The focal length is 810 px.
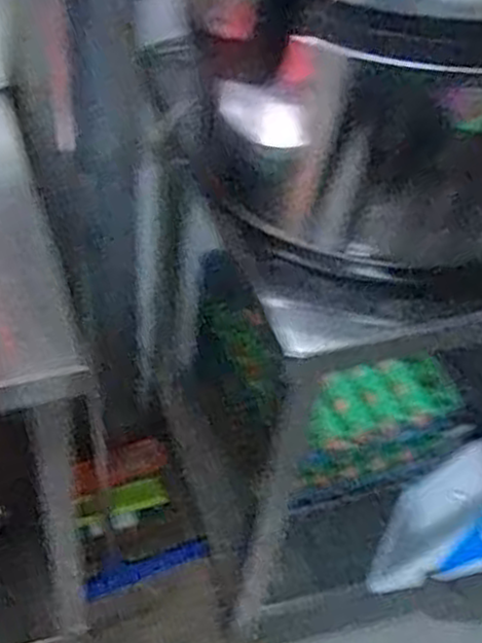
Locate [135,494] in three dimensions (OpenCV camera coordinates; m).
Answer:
(-0.198, 0.321, 1.478)

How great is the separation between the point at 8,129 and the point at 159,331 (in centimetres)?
49.4

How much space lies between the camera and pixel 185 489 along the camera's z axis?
1.479 metres

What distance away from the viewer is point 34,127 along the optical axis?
0.995m

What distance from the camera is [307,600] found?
140.8 cm

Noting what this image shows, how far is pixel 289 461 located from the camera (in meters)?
1.400

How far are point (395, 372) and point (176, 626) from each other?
583 millimetres

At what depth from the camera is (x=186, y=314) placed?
1.371m

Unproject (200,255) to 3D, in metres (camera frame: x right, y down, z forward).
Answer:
(-0.067, -0.103, 1.294)

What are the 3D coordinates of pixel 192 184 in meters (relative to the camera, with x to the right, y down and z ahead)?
(-0.070, -0.187, 1.124)

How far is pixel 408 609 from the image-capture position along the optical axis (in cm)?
149.4

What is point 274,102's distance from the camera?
890 millimetres

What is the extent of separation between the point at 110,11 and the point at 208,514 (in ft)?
2.939

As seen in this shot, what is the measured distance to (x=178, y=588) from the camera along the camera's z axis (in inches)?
56.42

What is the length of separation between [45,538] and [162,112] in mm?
683

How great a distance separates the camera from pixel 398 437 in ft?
4.455
